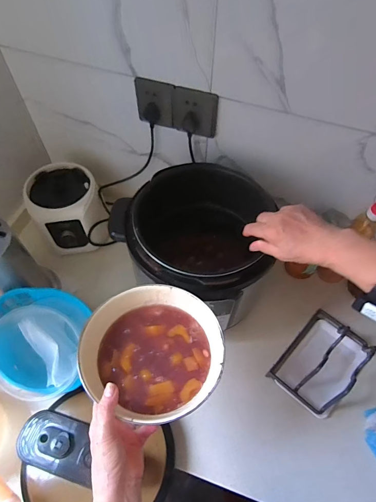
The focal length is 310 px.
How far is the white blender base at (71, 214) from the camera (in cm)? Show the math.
Endpoints: (65, 162), (65, 254)
Real size ≈ 24.0 cm
Size in pixels = 254 - 162 = 92 px
Distance from the camera = focal length · real size / size in pixels = 310 · 24.0 / 92 = 80.9 cm
